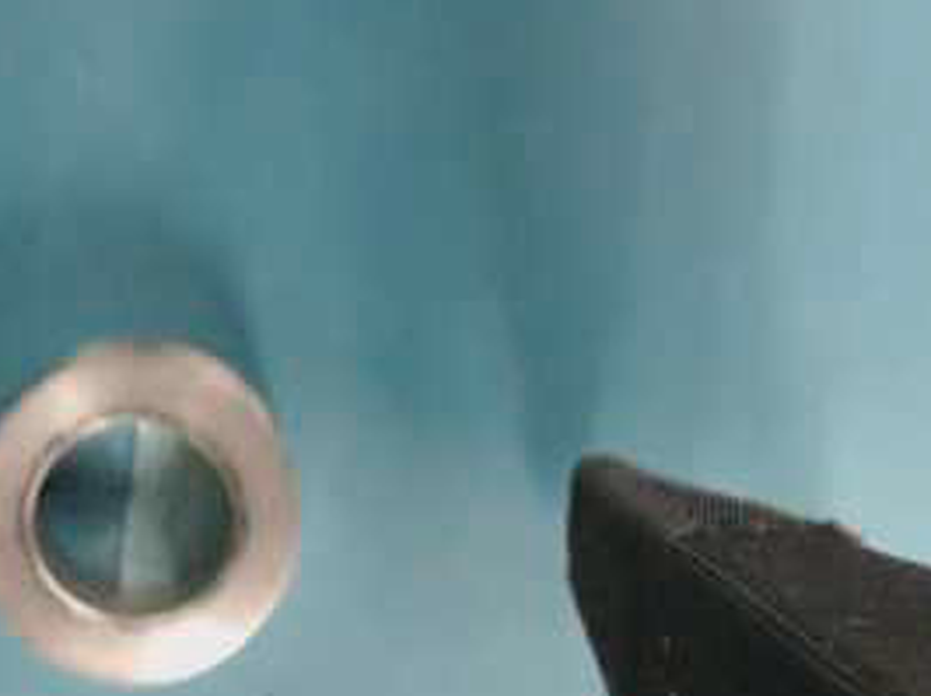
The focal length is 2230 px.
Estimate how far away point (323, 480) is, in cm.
15.0
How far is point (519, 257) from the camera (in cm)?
14.8
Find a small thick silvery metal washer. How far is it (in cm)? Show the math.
Position in the image: (173, 386)
Endpoints: (133, 344), (133, 683)
Span in the image = 683 − 344 = 339 px
Actual span ≈ 2.3 cm
Depth = focal length × actual span ÷ span in the image = 2230 × 2.3 ÷ 339 = 15.1 cm
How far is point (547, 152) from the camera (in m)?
0.15
